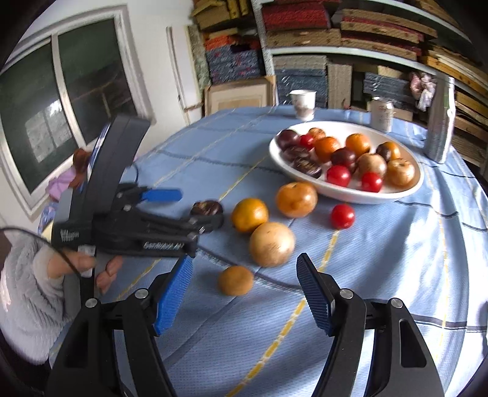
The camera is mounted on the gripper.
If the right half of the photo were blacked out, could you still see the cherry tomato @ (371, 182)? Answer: No
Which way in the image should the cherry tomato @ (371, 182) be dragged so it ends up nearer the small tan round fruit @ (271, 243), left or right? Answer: Left
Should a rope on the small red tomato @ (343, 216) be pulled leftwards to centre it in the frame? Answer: Yes
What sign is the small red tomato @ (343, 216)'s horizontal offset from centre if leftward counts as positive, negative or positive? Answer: Negative
